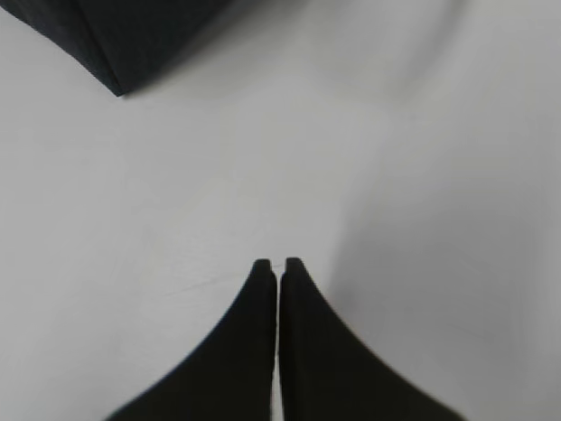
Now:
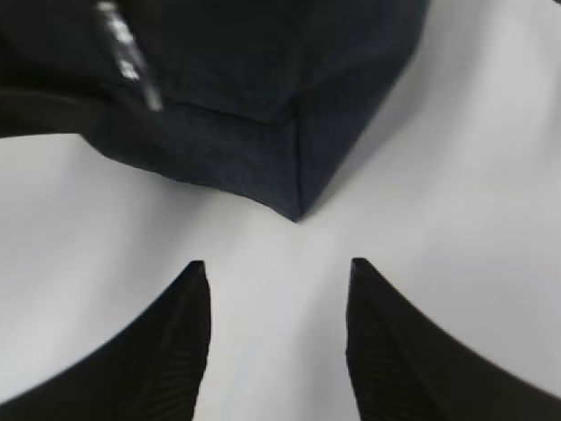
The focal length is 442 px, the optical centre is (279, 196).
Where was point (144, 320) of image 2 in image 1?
on the gripper
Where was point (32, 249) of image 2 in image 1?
out of view
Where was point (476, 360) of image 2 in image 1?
on the gripper
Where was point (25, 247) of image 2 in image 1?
out of view
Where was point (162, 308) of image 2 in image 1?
on the gripper
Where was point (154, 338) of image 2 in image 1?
on the gripper
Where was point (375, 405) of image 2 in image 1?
on the gripper
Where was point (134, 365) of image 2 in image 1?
on the gripper
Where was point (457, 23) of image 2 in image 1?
out of view
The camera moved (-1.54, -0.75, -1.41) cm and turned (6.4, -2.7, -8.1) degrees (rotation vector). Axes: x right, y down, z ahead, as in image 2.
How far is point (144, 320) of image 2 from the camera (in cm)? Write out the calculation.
In image 1: it moves with the camera, so can't triangulate
Depth: about 8.6 cm
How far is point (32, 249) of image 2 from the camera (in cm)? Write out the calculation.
In image 1: out of view, so can't triangulate
Depth: about 24.8 cm
